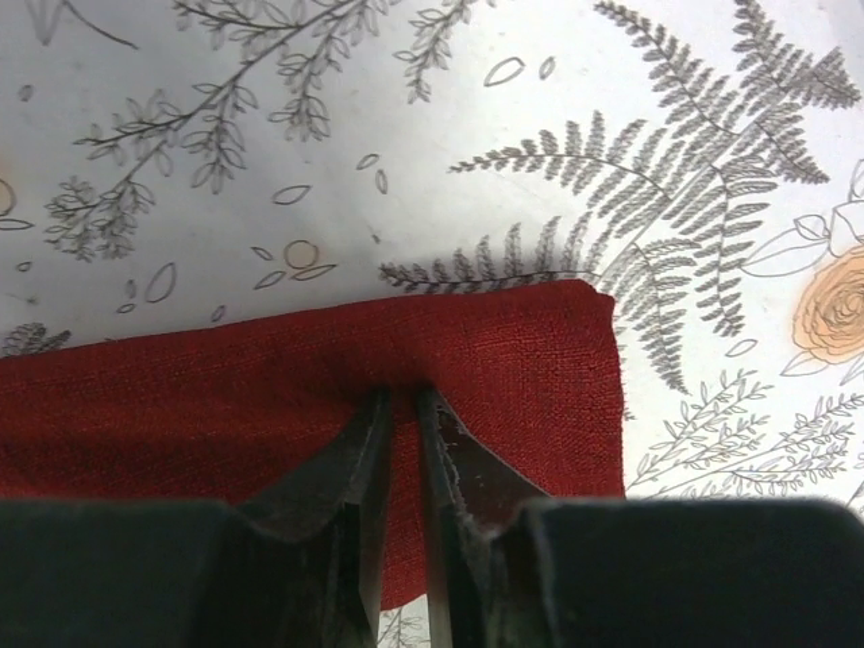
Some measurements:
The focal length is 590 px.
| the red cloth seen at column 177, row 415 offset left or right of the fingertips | 5.5 cm to the left |
